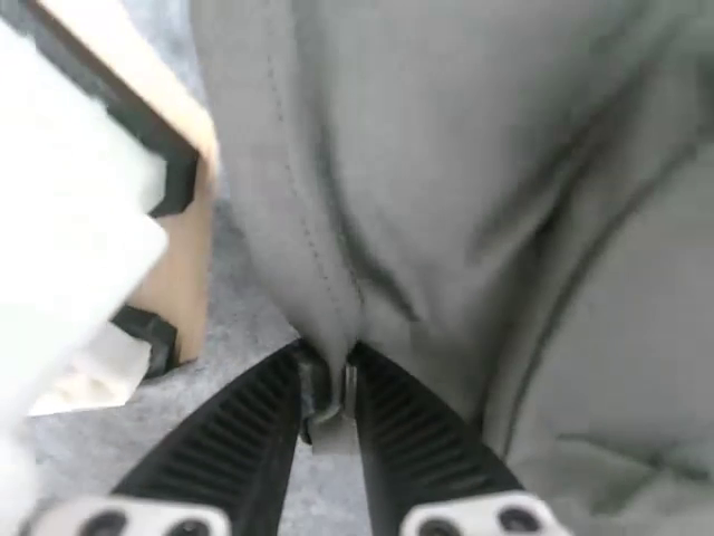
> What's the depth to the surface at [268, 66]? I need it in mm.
About 95 mm.
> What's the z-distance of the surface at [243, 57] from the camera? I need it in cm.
About 9.4 cm.
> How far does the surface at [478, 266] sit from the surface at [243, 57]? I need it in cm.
About 6.7 cm.
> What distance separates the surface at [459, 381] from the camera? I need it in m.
About 0.139 m.
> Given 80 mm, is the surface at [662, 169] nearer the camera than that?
No.
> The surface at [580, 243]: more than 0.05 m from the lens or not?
Yes.
